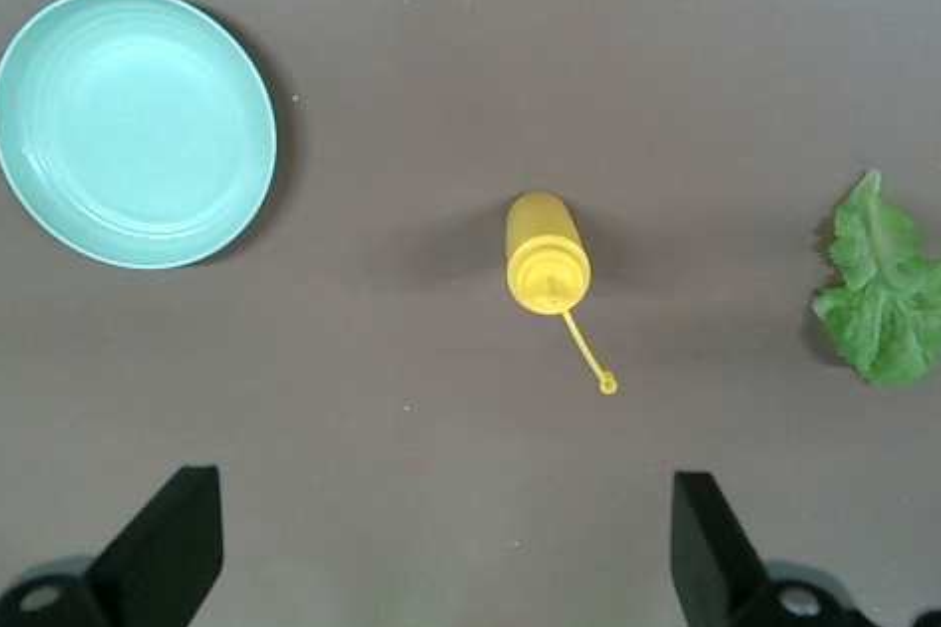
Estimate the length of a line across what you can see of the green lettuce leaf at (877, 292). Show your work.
Physical size ≈ 9.1 cm
Edges: (830, 338), (919, 253)
Size in pixels = √((919 - 830)² + (338 - 253)²) = 123 px
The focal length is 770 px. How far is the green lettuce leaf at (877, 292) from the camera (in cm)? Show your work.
Distance = focal length · physical size / size in pixels = 770 · 9.1 / 123 = 57.0 cm
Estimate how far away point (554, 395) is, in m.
0.610
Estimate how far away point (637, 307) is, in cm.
59.3
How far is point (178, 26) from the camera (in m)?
0.533
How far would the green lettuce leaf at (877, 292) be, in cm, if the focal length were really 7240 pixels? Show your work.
Distance = focal length · physical size / size in pixels = 7240 · 9.1 / 123 = 535.6 cm
